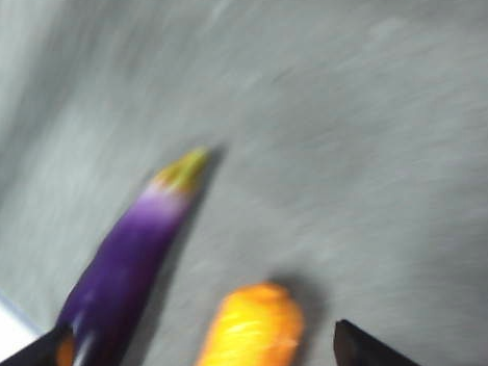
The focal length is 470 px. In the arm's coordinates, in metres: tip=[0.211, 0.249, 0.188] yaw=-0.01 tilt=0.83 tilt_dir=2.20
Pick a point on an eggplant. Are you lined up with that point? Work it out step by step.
Eggplant: pixel (104, 306)
Going straight down, the gripper lands at: (367, 347)
Gap right in the picture: about -0.156 m
Gap up in the picture: about 0.025 m
Picture right, in the arm's axes = (cos(yaw), sin(yaw)) = (cos(-0.01), sin(-0.01)) = (1.000, -0.010)
Picture up, in the arm's axes = (-sin(yaw), cos(yaw)) = (0.010, 1.000)
Move = gap right * picture right + gap up * picture up = -0.156 * (1.000, -0.010) + 0.025 * (0.010, 1.000) = (-0.156, 0.027) m
Goal = tip + move = (0.211, 0.249) + (-0.156, 0.027) = (0.055, 0.276) m
Length of the move = sqrt((-0.156)^2 + 0.027^2) = 0.158 m
Lined up (within 0.02 m)? 0.158 >= 0.02, so no
